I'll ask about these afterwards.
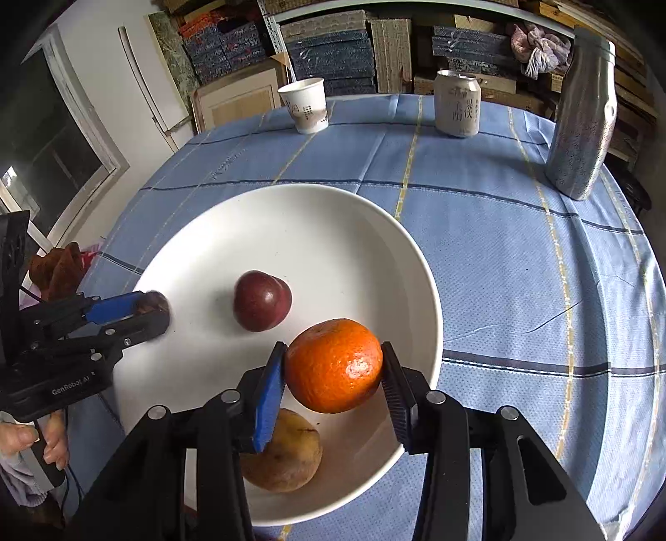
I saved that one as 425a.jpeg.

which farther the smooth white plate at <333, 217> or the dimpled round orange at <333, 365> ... the smooth white plate
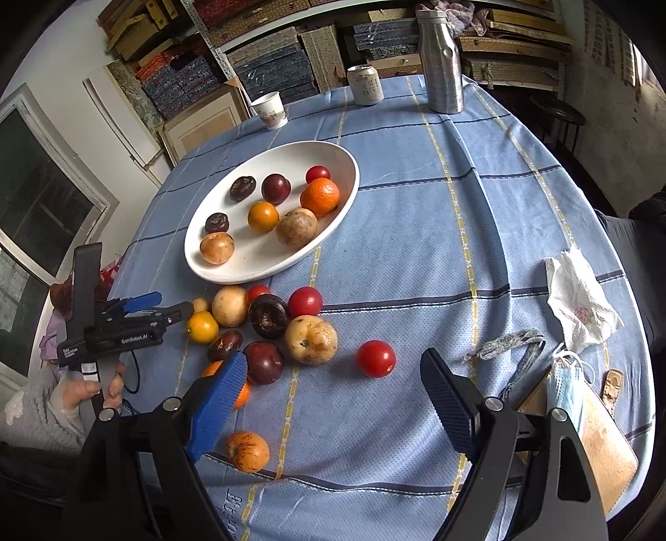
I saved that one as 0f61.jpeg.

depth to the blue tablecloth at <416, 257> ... 24.0 centimetres
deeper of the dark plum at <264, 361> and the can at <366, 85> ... the can
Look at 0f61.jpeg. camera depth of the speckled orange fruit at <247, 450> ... 16.5 centimetres
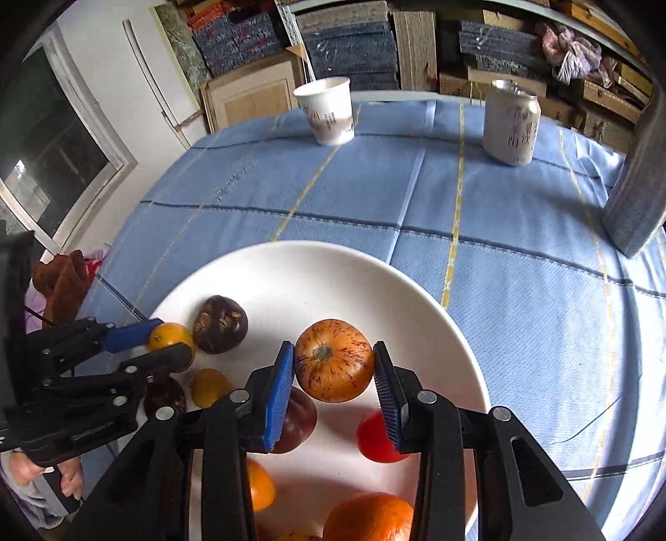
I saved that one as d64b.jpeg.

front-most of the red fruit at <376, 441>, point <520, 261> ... the red fruit at <376, 441>
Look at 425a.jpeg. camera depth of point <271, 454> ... 9.5 centimetres
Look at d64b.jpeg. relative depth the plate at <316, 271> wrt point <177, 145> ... -88.0 centimetres
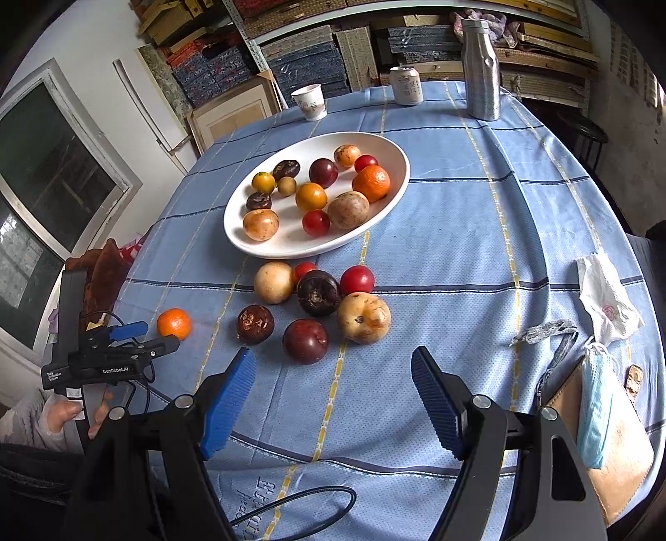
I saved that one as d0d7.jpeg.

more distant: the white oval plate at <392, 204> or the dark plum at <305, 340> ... the white oval plate
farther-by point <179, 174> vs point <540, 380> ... 116.7 centimetres
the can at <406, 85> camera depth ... 40.1 centimetres
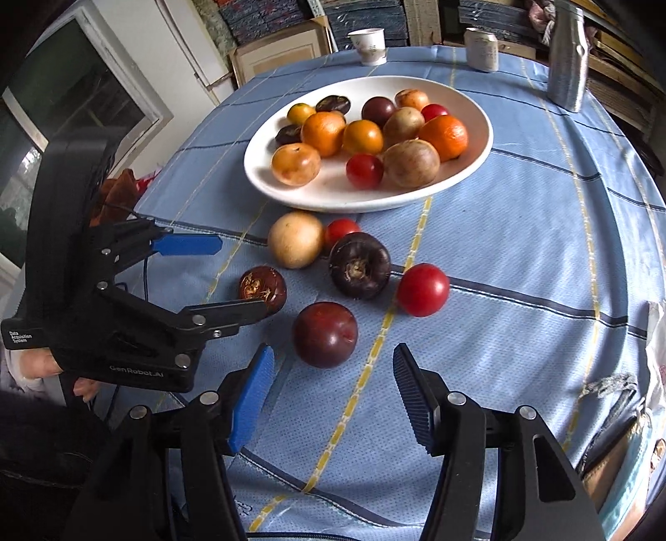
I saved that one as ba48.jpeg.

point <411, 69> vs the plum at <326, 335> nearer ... the plum at <326, 335>
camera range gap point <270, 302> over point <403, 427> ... 4.3 centimetres
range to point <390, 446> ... 12.7 centimetres
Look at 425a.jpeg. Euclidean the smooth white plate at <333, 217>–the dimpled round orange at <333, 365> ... 13.5 centimetres
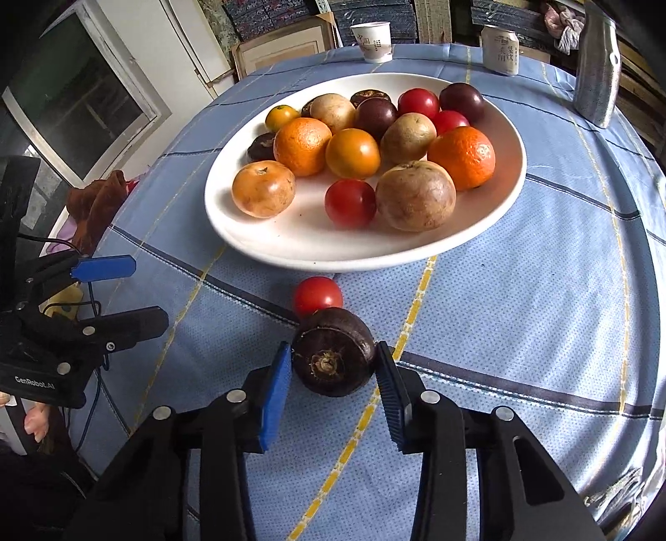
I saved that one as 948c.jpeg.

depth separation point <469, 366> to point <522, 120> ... 6.8 centimetres
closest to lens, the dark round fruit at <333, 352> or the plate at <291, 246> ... the dark round fruit
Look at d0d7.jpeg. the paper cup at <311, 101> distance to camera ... 47.9 centimetres
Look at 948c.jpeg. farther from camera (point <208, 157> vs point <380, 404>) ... point <208, 157>
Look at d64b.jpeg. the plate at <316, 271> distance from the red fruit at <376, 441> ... 11.0 centimetres
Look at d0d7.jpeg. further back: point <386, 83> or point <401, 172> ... point <386, 83>
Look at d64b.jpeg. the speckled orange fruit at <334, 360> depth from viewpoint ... 10.6 centimetres
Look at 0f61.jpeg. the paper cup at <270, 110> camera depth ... 47.1 centimetres
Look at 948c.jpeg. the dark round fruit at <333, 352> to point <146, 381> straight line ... 17.5 centimetres
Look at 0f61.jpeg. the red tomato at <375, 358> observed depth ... 18.1 centimetres
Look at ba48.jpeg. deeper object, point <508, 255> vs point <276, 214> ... point <276, 214>
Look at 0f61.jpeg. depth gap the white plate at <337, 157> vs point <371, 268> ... 6.9 centimetres
